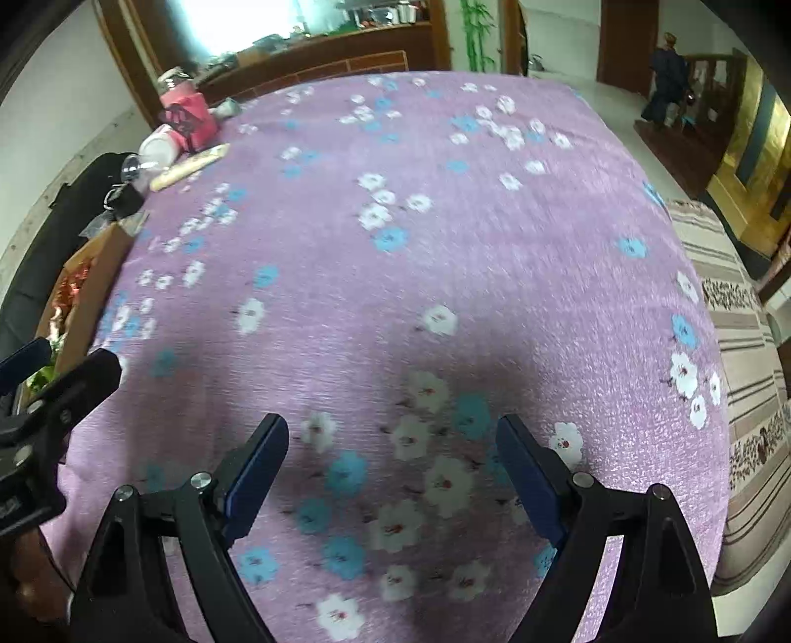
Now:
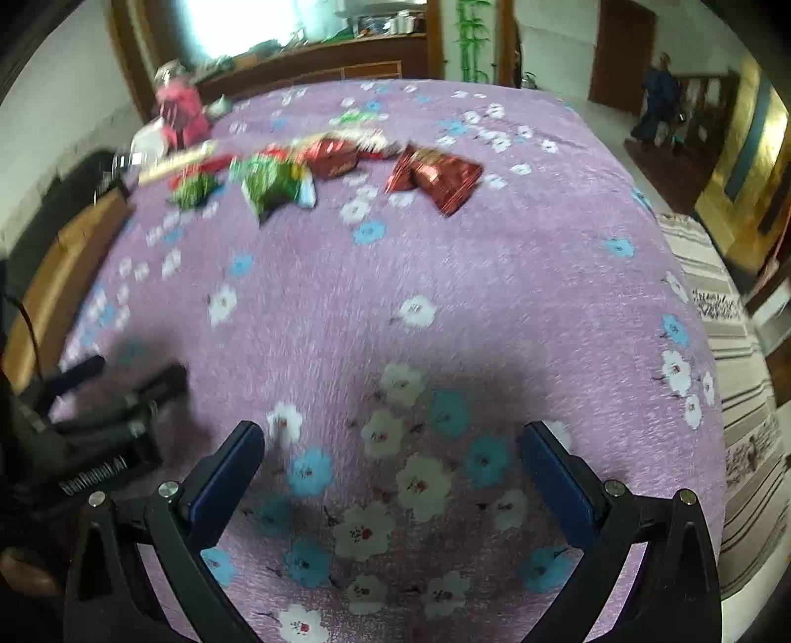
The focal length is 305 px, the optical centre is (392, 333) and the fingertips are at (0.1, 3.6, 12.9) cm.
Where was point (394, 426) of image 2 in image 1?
[421, 430]
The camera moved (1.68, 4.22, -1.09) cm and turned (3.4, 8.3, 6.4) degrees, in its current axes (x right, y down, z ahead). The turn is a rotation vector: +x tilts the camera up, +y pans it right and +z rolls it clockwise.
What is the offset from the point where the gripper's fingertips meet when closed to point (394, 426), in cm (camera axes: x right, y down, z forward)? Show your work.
Match in image 1: (421, 430)
Lens distortion: too large to triangulate
Depth by eye ≈ 12.8 cm
Right of the camera = (x - centre x) * depth / focal length = (394 - 392) * 12.8 / 305 = 0.1 cm
Down from the camera = (y - centre y) * depth / focal length = (426 - 333) * 12.8 / 305 = 3.9 cm
From the fingertips = (right, down, depth) - fingertips = (0.1, 3.9, 12.8) - (0.1, 3.6, 12.9) = (0.0, 0.3, -0.1) cm
Is that point where the fingertips would close? yes
